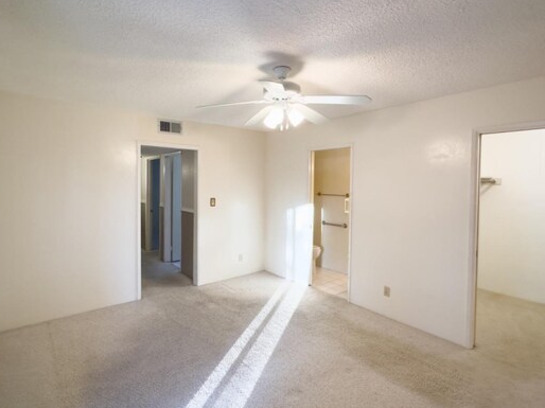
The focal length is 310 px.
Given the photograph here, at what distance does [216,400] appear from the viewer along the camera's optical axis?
2.15m

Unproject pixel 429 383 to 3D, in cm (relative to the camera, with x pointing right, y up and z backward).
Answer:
(117, -133, -235)

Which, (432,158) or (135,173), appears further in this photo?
(135,173)

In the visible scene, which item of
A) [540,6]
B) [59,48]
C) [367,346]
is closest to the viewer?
[540,6]

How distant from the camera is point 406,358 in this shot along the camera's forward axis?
270 cm

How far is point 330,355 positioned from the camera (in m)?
2.72

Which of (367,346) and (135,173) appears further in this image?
(135,173)

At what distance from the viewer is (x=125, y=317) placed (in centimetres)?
345

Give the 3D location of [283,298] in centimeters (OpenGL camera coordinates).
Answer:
(14, -120, -404)

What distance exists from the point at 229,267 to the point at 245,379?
2.52m

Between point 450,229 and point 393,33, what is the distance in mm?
1972

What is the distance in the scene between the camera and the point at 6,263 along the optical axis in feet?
10.2

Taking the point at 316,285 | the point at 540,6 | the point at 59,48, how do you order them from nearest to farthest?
the point at 540,6
the point at 59,48
the point at 316,285

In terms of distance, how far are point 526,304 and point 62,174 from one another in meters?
5.66

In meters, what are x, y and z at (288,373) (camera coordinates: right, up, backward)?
(0.13, -1.32, -2.46)

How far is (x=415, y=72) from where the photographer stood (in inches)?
95.8

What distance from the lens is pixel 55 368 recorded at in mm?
2500

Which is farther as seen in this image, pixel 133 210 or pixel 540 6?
pixel 133 210

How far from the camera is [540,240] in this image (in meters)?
3.94

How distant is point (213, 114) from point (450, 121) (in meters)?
2.64

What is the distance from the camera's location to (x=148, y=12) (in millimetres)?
1646

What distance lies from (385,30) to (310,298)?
3.17 metres

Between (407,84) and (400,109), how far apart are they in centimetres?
67
